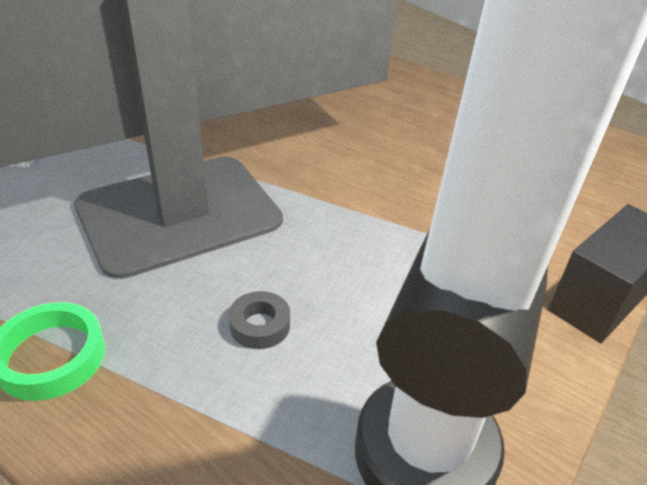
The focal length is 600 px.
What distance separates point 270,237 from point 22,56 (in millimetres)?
315

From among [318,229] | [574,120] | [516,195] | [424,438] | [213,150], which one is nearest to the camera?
[574,120]

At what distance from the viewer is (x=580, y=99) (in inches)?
9.94

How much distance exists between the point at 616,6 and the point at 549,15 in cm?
2.4

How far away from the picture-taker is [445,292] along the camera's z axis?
1.120 feet

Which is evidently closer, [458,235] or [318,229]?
[458,235]

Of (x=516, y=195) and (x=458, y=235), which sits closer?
(x=516, y=195)

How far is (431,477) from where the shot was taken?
1.483 ft

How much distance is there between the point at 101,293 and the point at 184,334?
10.9 cm

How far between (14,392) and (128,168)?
1.203ft

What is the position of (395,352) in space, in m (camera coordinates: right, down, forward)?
(0.044, 0.067, 0.365)

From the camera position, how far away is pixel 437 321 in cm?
33.6

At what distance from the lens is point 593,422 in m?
0.54

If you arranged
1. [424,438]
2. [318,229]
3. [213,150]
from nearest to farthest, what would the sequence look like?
1. [424,438]
2. [318,229]
3. [213,150]

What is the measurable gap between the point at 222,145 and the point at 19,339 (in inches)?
15.72

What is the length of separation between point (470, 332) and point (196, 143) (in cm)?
42.3

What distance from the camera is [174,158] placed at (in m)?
0.65

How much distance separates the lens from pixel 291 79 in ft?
2.30

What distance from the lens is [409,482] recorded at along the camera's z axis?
448 mm

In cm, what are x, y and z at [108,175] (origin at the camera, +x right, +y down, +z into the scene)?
(-28.5, -8.8, 79.2)

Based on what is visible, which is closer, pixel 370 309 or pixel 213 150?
pixel 370 309

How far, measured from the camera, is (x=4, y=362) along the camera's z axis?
545mm

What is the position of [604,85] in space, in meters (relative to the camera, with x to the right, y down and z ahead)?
(0.117, -0.066, 0.250)
